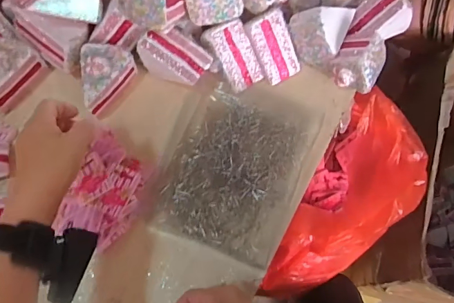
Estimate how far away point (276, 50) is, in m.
0.549
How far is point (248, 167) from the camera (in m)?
0.517
